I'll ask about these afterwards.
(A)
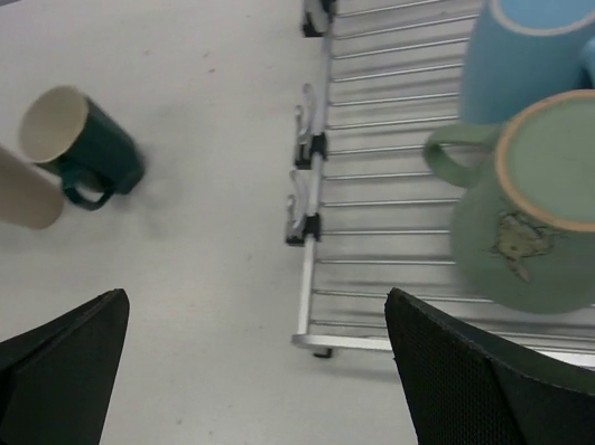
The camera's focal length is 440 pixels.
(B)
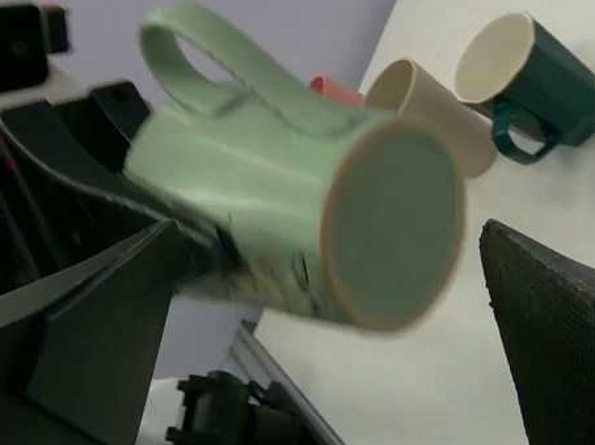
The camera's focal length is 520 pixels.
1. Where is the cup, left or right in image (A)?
left
